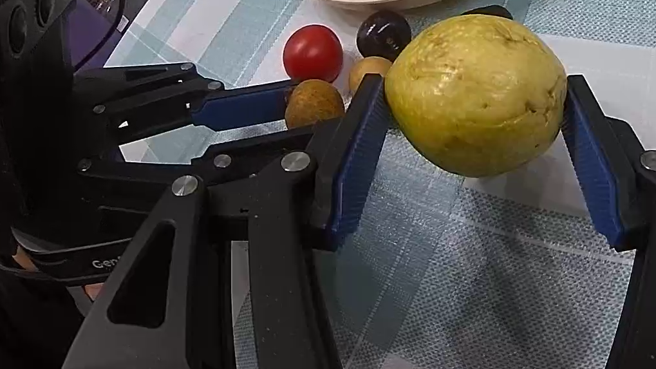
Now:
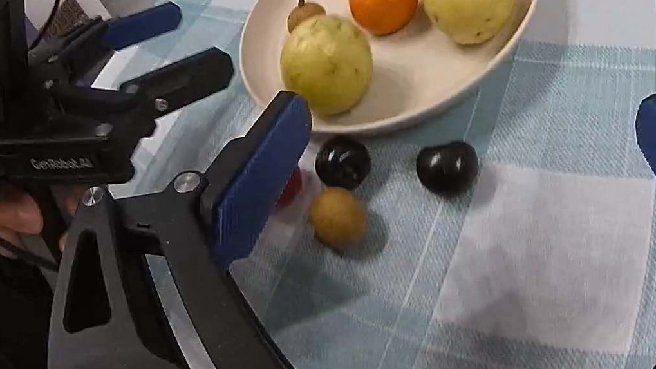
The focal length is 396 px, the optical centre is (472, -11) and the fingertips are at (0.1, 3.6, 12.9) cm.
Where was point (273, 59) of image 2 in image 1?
out of view
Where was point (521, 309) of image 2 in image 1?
[550, 175]
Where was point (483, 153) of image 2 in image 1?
[520, 23]
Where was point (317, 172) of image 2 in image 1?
[357, 42]
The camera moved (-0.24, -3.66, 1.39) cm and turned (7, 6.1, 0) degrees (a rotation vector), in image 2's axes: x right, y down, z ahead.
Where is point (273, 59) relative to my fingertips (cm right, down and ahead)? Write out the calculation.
Match in image 1: out of view, so can't triangulate
Depth by eye ≈ 23.1 cm
Right of the camera ≈ -12.9 cm
Down from the camera ≈ 4.5 cm
From the fingertips = (right, down, depth) - fingertips = (-12.9, 4.5, 23.1) - (0.1, 3.6, 12.9) = (-13.0, 0.9, 10.2) cm
Would closing now pinch that exact spot? no
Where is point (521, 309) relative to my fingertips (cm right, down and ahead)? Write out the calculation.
Match in image 1: (550, 175)
Lens distortion: too large to triangulate
Depth by eye ≈ 11.4 cm
Right of the camera ≈ 1.8 cm
Down from the camera ≈ 12.2 cm
From the fingertips = (right, down, depth) - fingertips = (1.8, 12.2, 11.4) - (0.1, 3.6, 12.9) = (1.7, 8.6, -1.5) cm
Would closing now pinch that exact spot? no
